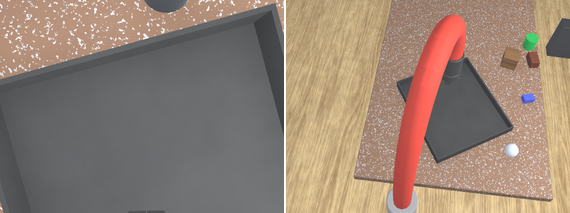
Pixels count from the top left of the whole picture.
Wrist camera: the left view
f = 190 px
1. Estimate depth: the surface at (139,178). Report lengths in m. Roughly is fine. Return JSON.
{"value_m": 0.20}
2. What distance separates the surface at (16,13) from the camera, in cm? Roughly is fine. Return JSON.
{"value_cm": 20}
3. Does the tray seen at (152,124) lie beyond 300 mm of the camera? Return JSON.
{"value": false}
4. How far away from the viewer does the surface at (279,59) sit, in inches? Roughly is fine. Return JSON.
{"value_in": 7}
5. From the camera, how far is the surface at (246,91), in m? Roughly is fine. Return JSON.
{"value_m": 0.20}
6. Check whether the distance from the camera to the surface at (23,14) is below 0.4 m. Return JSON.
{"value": true}
